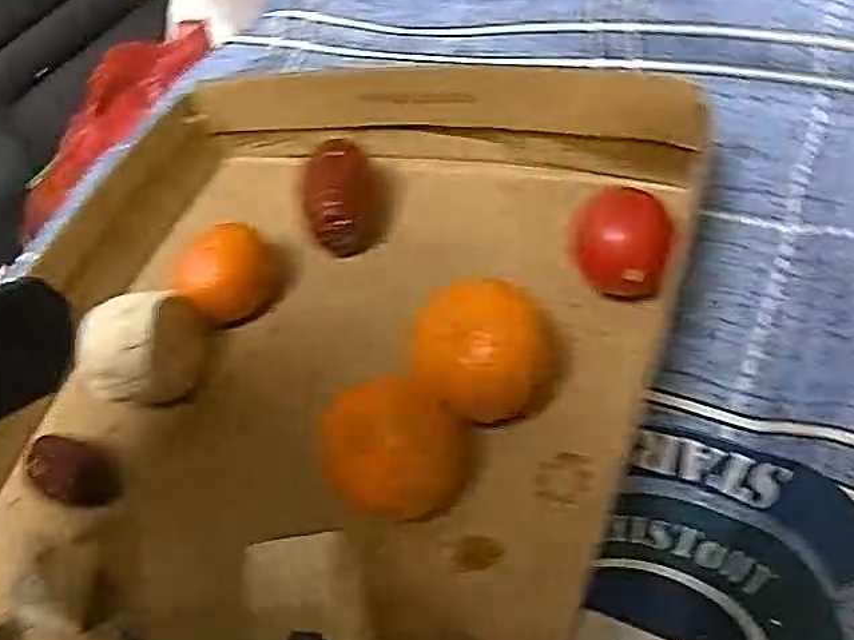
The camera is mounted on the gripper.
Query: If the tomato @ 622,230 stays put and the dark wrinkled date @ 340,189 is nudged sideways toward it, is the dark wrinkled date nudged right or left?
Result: Right
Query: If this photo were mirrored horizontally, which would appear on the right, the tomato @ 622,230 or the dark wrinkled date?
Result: The dark wrinkled date
